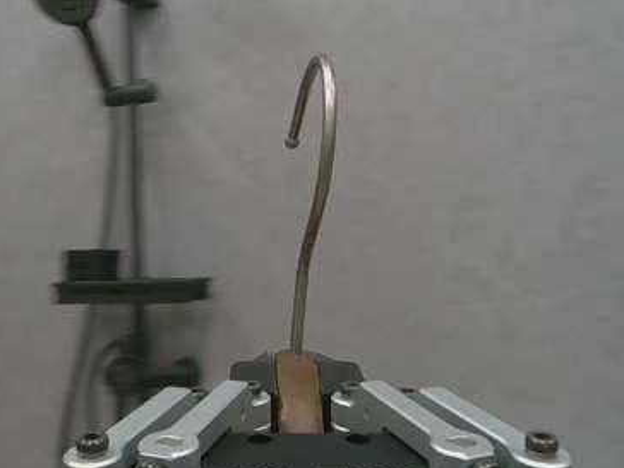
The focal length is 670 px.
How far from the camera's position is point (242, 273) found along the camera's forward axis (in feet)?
4.07

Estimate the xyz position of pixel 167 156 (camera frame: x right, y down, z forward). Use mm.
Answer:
(-280, -150, 1279)

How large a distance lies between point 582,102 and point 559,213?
0.18 metres

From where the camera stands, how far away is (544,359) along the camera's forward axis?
3.647 feet

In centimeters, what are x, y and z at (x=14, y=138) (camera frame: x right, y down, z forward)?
(-62.7, -20.3, 136.8)

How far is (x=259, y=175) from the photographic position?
1231 millimetres

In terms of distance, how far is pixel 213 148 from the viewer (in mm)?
1254

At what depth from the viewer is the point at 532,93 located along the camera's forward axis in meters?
1.11

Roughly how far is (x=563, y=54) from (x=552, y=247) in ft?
1.02

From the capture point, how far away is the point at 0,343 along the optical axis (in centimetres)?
138.0

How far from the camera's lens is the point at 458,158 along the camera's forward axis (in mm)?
1142

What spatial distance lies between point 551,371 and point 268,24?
76.9 centimetres

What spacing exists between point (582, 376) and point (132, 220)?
0.81 meters

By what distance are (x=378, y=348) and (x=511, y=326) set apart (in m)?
0.22

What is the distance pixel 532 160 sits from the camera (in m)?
1.11

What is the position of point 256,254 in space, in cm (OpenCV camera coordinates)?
(-10.4, 3.7, 123.4)

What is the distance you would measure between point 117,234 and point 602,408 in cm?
90.7

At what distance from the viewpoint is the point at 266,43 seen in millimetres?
1226
